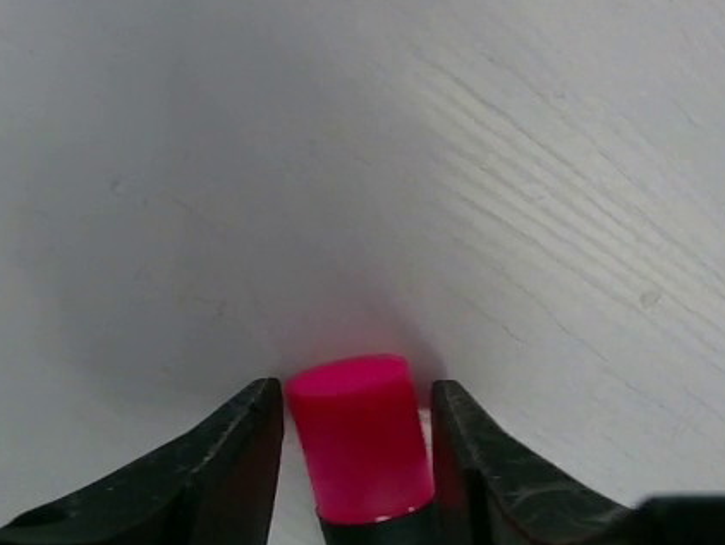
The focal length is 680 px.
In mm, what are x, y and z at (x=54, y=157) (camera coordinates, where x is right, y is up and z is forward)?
(-60, 22, 133)

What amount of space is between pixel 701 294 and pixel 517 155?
52 mm

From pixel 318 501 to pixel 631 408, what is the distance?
0.074 m

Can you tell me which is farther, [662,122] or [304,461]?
[304,461]

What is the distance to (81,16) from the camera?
126 mm

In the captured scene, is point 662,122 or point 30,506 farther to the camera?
point 30,506

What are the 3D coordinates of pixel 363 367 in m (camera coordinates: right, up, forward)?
(0.000, -0.020, 0.140)

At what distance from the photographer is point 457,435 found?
0.347 ft

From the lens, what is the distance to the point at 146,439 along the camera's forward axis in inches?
5.96

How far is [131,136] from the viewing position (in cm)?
13.2

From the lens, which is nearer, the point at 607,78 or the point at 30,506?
the point at 607,78

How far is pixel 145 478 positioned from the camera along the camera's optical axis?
3.43 inches

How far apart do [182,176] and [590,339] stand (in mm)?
92

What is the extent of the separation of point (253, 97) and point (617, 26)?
0.070 metres

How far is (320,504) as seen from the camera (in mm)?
145

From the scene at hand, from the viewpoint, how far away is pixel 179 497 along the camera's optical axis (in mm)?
80

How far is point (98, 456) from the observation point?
0.152 m

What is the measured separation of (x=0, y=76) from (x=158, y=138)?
30 mm

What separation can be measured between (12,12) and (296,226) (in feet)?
0.209

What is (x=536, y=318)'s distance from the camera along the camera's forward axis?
0.144 meters

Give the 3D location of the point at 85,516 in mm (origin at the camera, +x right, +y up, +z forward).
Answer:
(-30, -26, 72)
